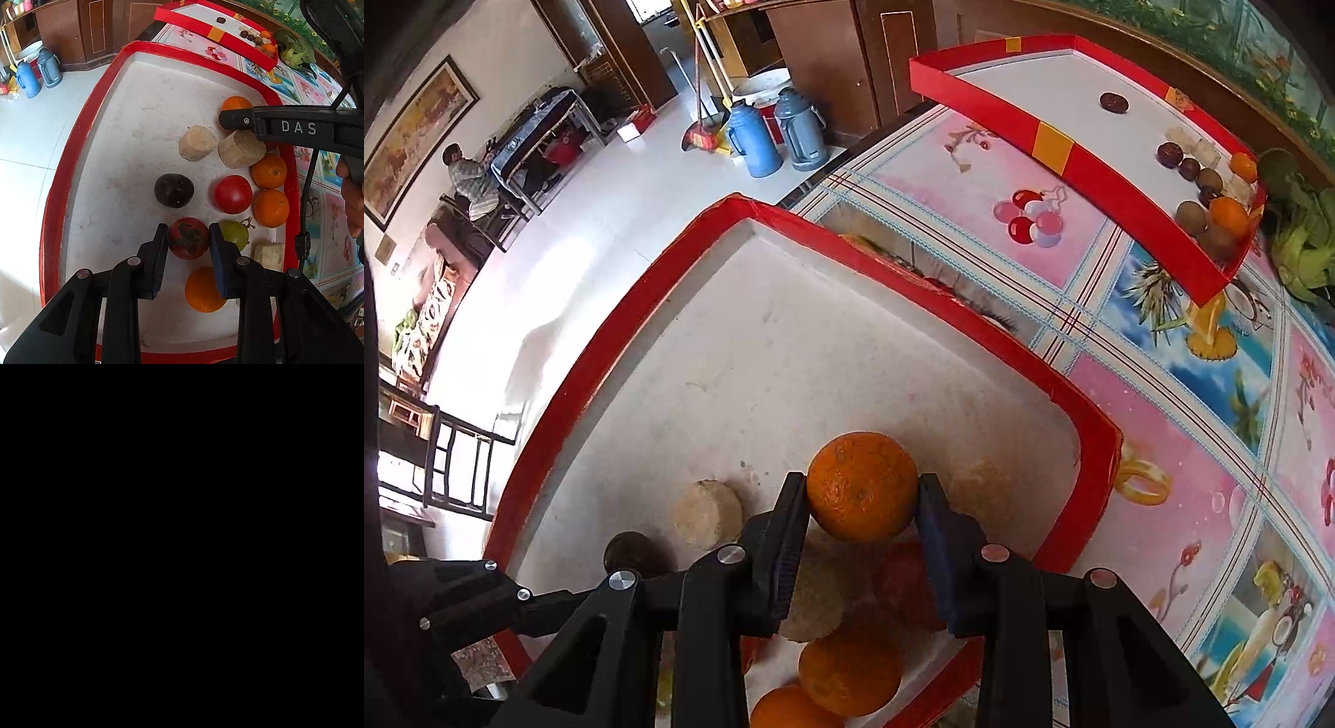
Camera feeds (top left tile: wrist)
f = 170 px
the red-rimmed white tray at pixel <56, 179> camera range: 91 millimetres
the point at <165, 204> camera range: 120 millimetres
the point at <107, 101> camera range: 142 millimetres
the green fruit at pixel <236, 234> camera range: 121 millimetres
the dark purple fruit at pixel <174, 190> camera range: 116 millimetres
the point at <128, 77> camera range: 160 millimetres
